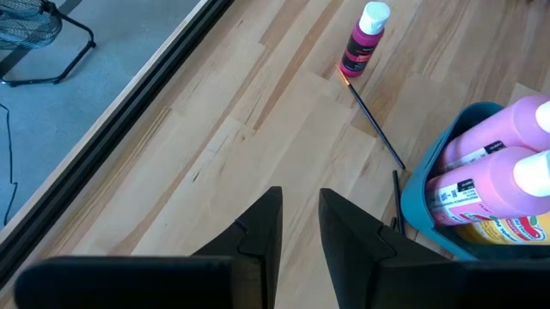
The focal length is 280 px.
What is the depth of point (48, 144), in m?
1.241
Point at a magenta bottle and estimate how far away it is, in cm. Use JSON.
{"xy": [367, 33], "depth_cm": 30.2}
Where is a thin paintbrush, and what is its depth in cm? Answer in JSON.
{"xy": [350, 86], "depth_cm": 36.8}
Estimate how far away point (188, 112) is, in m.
0.355
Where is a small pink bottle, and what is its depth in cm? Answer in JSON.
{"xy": [495, 189], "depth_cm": 19.3}
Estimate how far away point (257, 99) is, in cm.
36.2
